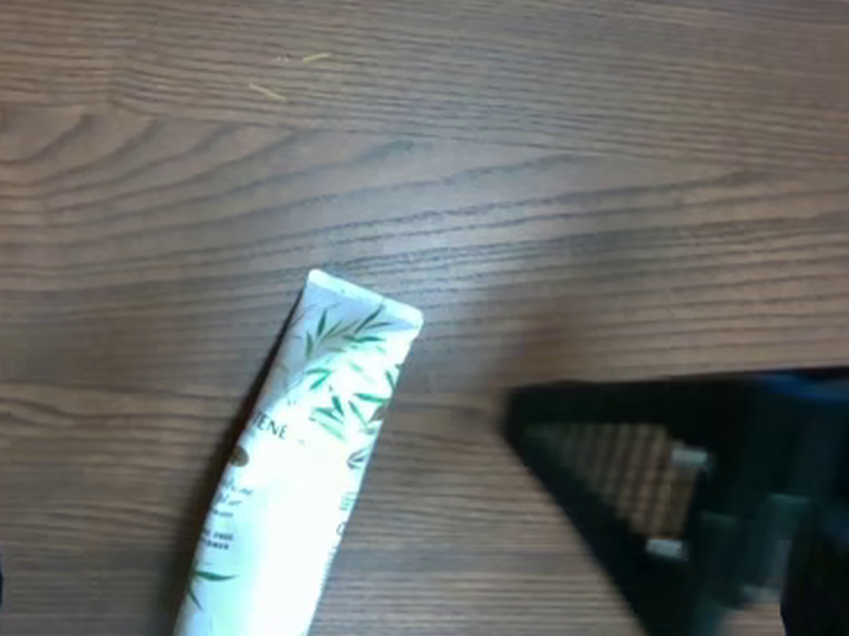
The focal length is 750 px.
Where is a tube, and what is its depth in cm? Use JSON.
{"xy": [310, 438], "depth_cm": 29.4}
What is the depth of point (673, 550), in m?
0.17
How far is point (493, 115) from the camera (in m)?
0.36
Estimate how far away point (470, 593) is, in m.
0.34
